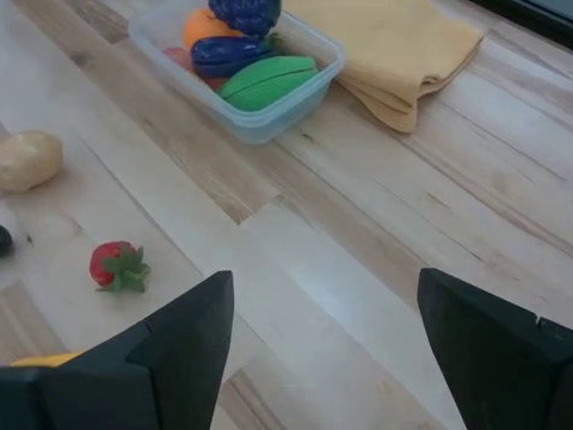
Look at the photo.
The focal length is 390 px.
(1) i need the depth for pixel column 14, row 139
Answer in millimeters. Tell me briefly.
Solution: The camera is separated from pixel column 14, row 139 by 297 millimeters.
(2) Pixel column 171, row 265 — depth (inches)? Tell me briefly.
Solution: The camera sees pixel column 171, row 265 at a depth of 11.0 inches.
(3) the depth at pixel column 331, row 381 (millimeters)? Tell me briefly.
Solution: From the viewpoint of this photo, pixel column 331, row 381 is 239 millimeters away.
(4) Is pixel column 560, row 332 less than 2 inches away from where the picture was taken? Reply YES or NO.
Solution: NO
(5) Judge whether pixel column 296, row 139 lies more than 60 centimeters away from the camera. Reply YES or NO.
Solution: NO
